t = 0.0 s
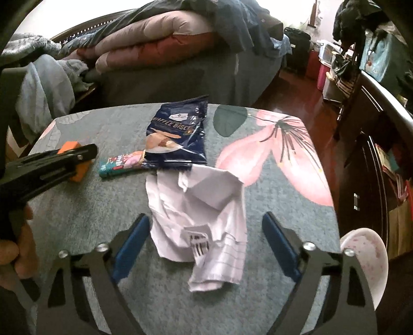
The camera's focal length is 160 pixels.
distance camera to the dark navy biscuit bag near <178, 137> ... 5.9 inches
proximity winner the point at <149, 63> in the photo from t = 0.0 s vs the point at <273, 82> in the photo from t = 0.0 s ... the point at <149, 63> in the photo from t = 0.0 s
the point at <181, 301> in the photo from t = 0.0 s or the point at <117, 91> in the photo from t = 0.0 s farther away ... the point at <117, 91> in the photo from t = 0.0 s
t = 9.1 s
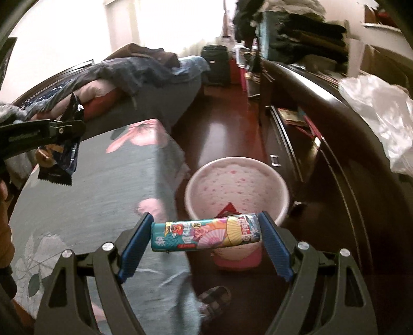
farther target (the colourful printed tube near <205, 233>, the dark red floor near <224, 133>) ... the dark red floor
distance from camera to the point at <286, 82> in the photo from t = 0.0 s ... 60.4 inches
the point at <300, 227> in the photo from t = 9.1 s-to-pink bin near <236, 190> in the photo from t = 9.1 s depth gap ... 4.1 inches
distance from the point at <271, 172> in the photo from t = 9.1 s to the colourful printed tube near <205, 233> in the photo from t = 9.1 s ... 11.8 inches
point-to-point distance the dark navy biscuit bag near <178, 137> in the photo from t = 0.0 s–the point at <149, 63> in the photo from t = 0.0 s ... 14.6 inches
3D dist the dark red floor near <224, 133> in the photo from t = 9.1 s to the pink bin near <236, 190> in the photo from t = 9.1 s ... 37.8 inches
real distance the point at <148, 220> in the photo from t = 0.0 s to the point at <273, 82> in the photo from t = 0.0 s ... 74.7 inches
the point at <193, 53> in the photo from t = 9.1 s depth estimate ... 94.1 inches
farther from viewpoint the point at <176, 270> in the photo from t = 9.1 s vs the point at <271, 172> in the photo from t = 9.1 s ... the point at <271, 172> in the photo from t = 9.1 s
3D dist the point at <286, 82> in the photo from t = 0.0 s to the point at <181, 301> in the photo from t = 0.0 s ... 82.8 inches
